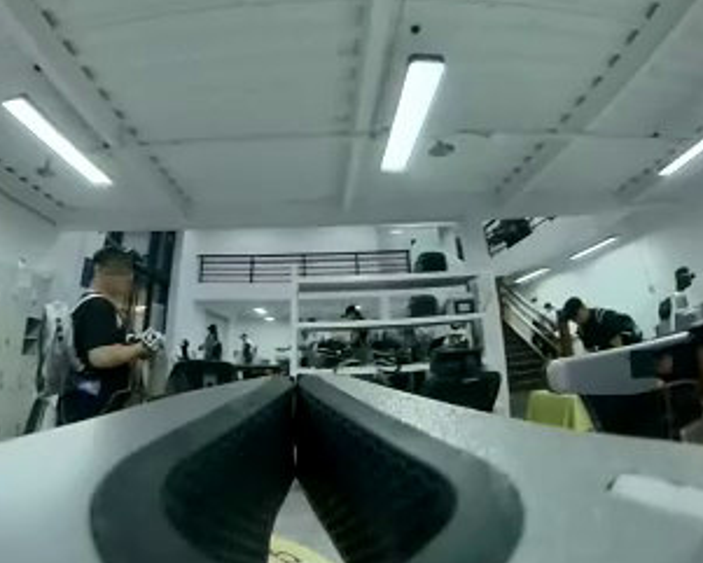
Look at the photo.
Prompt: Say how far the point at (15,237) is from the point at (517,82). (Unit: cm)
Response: roughly 547.2cm

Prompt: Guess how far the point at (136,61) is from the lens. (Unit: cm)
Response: roughly 174.5cm

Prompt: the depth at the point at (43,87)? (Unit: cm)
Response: roughly 176.9cm

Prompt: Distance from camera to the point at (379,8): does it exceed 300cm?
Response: no

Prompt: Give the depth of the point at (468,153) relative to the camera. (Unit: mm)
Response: roughly 3339mm

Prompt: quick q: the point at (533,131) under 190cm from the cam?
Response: no

